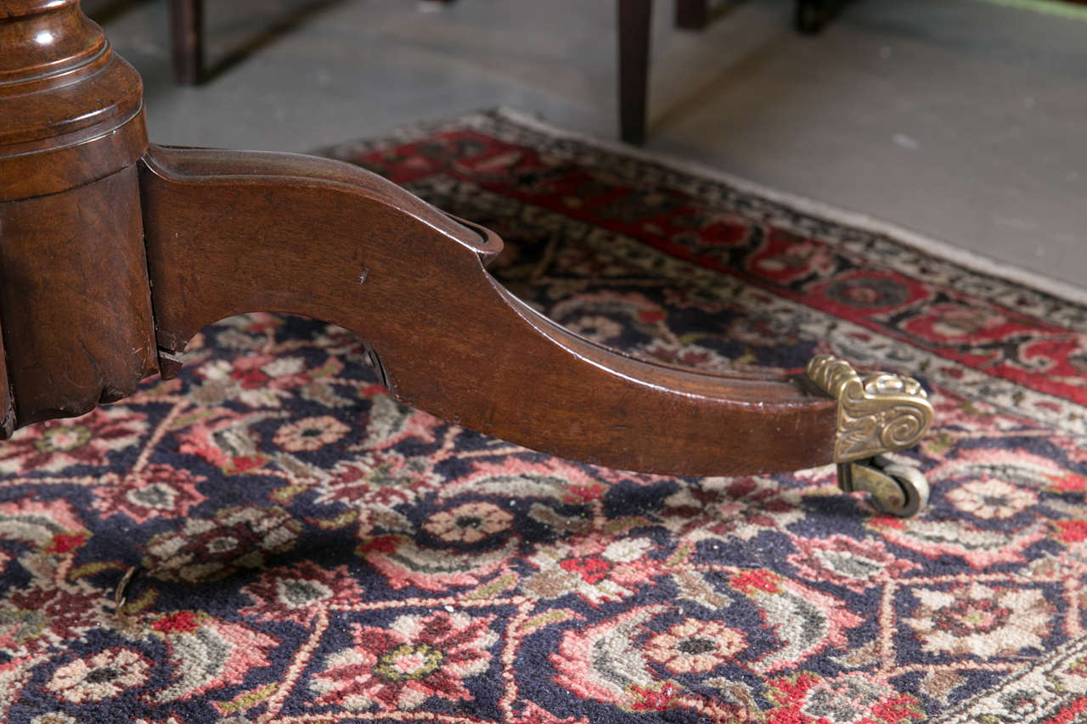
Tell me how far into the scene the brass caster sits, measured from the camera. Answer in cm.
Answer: 110.5 cm
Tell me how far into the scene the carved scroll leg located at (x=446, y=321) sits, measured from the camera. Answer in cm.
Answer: 94.4 cm
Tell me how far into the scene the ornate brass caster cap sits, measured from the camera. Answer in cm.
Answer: 105.4 cm
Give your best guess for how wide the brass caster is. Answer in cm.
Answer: 2.9 cm
